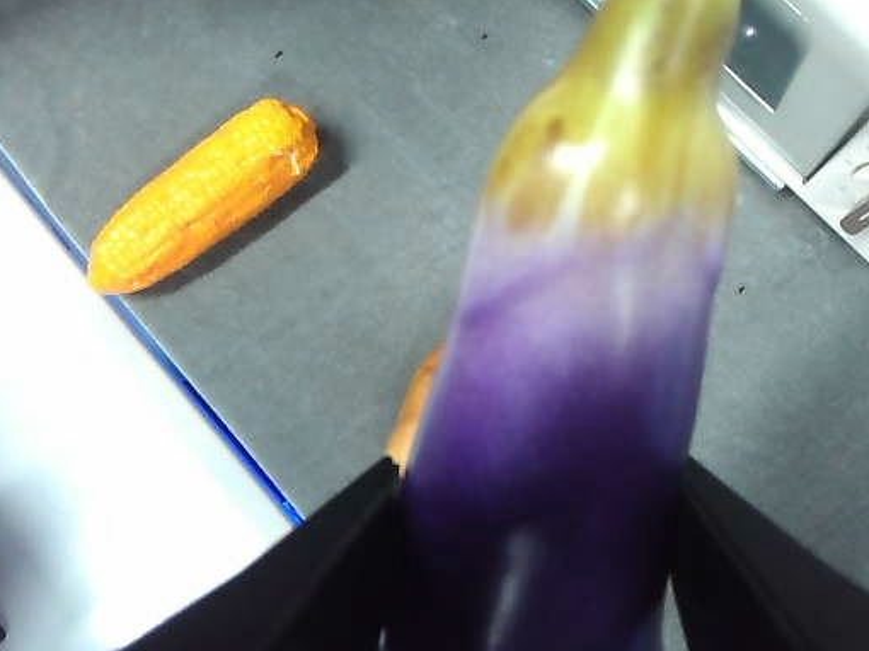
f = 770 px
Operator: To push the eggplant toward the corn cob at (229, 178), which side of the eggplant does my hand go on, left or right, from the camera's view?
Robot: Right.
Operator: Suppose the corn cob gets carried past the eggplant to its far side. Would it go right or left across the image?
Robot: Right.
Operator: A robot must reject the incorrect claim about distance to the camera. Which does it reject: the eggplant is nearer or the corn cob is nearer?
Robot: The corn cob is nearer.
